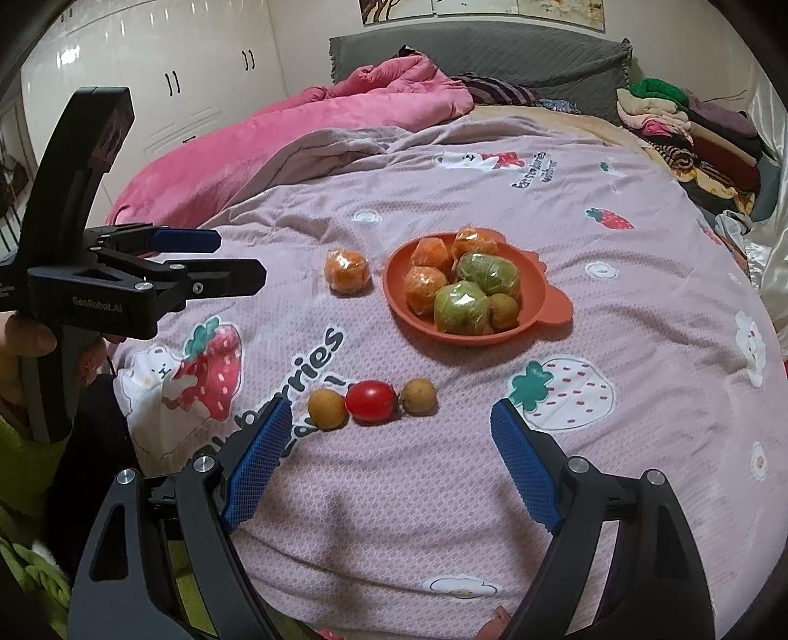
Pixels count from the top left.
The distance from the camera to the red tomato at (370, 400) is 185mm.
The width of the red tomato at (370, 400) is 34mm.
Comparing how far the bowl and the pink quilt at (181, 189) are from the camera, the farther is the pink quilt.
